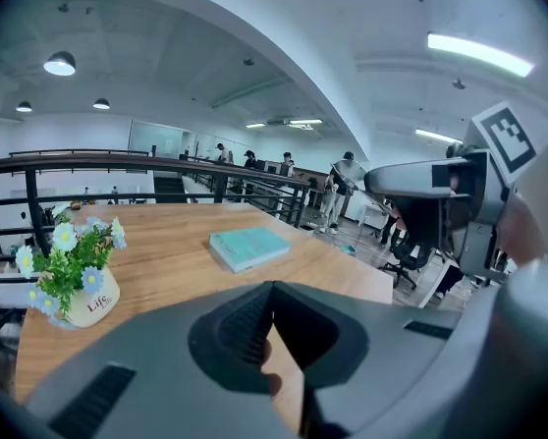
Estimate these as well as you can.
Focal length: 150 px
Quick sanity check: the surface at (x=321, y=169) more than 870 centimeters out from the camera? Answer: No
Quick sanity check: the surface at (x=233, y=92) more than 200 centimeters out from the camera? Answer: Yes
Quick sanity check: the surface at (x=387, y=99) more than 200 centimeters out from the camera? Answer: Yes
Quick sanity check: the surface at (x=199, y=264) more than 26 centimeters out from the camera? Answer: Yes
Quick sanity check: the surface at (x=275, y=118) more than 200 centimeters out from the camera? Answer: Yes
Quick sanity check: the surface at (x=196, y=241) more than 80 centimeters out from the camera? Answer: No
